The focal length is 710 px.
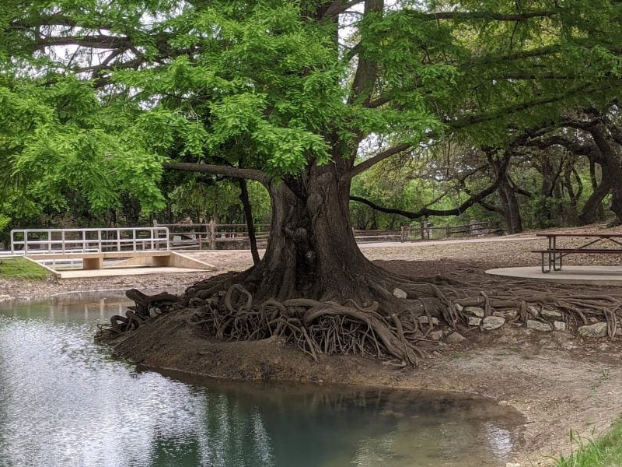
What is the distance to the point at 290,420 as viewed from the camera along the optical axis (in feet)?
28.2

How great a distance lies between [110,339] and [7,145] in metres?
5.67

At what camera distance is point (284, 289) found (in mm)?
11912

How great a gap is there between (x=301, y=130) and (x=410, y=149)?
1084cm

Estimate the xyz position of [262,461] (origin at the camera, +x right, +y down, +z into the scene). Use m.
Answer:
(-0.49, 2.29, 7.14)

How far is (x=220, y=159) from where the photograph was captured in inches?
568

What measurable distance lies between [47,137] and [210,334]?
19.5 feet

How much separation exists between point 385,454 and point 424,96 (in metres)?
5.01

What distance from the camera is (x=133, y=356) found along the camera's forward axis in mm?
12171

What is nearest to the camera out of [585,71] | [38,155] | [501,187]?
[38,155]

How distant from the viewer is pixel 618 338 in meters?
10.2

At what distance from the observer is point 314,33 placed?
343 inches

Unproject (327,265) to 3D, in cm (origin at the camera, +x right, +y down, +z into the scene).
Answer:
(28, 52, 1174)

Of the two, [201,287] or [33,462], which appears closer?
[33,462]

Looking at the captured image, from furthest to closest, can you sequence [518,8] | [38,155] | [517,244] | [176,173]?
[517,244] → [176,173] → [518,8] → [38,155]

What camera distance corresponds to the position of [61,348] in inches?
519

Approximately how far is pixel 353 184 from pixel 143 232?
12830mm

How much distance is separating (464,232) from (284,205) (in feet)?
95.2

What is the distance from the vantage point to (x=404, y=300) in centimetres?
1154

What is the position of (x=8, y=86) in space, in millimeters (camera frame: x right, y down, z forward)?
(-3755, -1822, 8839)

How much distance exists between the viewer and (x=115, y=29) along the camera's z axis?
873 cm

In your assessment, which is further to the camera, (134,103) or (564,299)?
(564,299)

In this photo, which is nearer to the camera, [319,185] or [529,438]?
[529,438]
